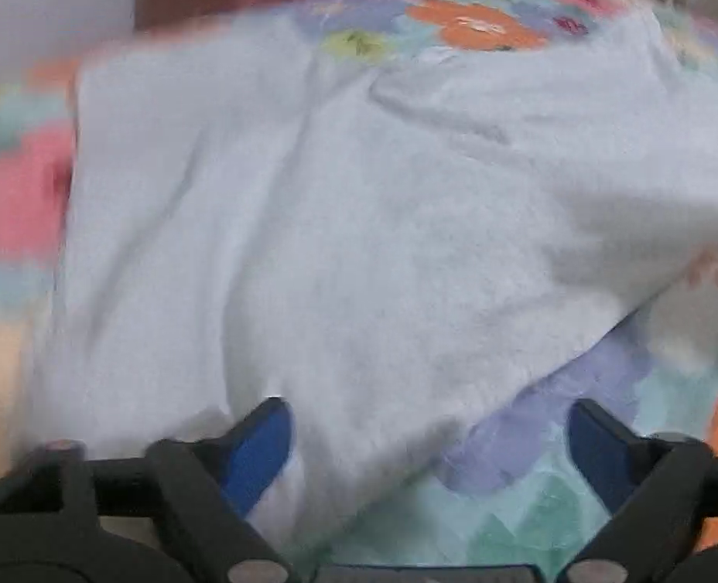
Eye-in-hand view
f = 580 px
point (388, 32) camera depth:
52.3 centimetres
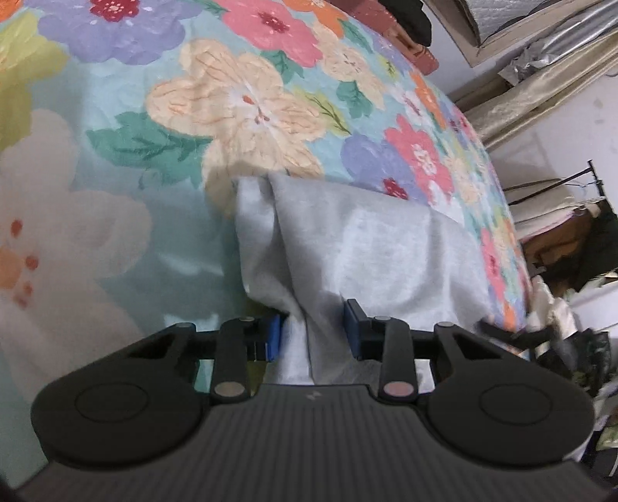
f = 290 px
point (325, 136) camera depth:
25.2 centimetres
